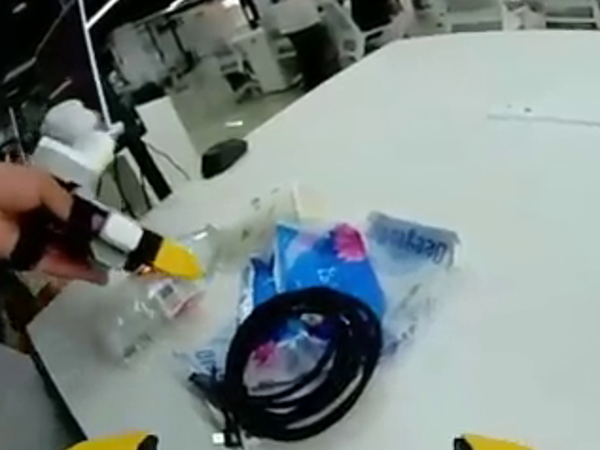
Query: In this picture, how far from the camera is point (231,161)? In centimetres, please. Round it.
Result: 66
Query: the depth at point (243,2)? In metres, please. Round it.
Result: 4.43
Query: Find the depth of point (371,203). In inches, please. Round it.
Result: 16
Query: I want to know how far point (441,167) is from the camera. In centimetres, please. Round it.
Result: 42
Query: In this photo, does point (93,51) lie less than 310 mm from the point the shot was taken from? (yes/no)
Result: No
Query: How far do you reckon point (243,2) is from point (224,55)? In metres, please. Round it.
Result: 0.80
